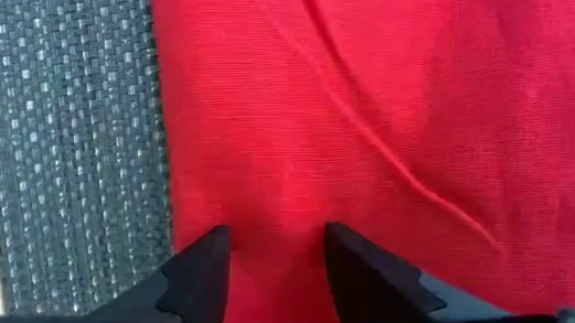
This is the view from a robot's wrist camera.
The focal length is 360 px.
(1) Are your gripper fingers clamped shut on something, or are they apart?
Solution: My gripper fingers are apart, with nothing clearly clamped between them.
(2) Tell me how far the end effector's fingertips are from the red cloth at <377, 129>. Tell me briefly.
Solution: About 1.7 inches straight-line.
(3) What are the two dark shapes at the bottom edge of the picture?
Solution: They are the fingers of your gripper.
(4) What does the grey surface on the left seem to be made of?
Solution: It seems to be made of a coarse woven material.
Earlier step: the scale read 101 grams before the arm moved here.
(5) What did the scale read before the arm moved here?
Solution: The scale read 101 grams.
